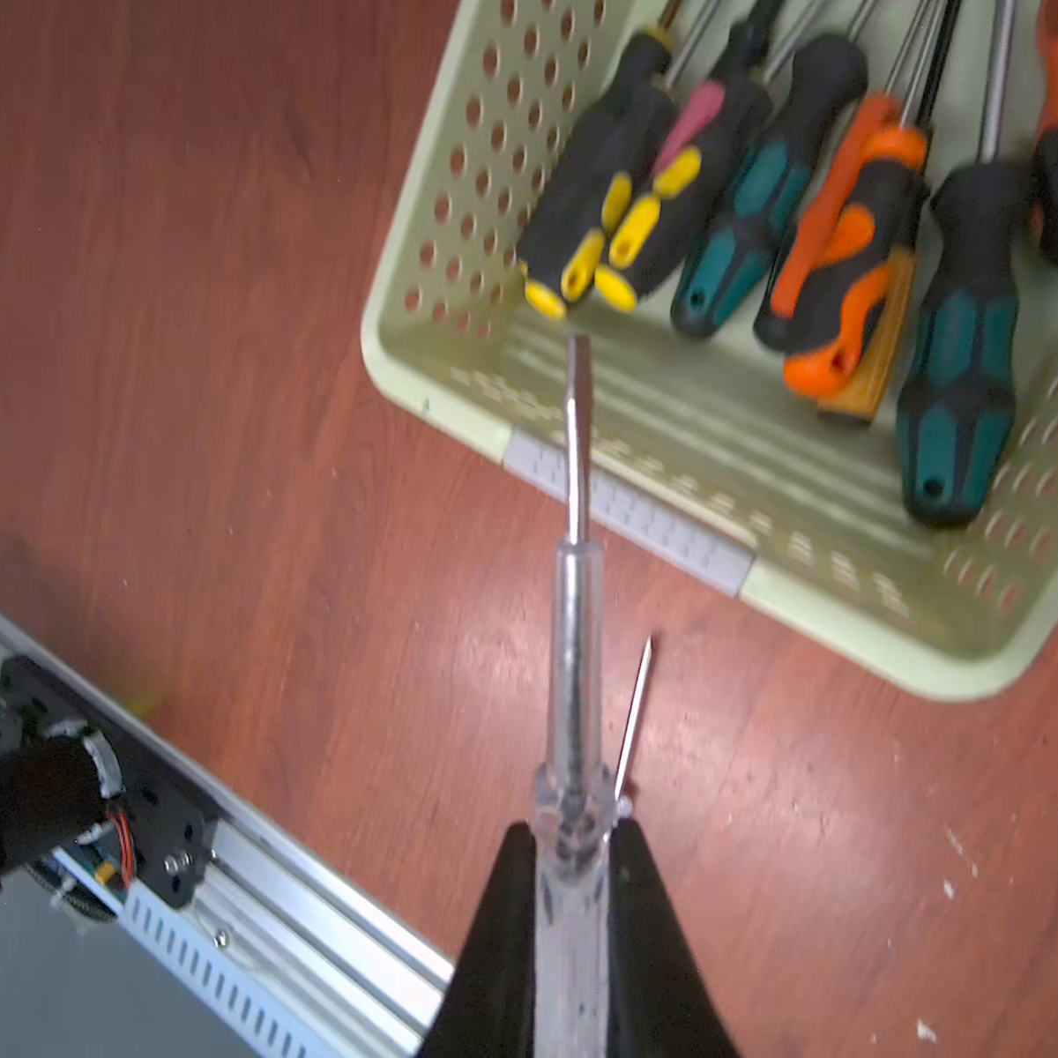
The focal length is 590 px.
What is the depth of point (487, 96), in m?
0.199
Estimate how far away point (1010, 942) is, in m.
0.220
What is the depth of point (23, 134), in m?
0.360
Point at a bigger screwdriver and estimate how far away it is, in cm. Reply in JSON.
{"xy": [726, 112], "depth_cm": 20.5}
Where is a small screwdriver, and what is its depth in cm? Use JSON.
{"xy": [732, 258], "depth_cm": 20.4}
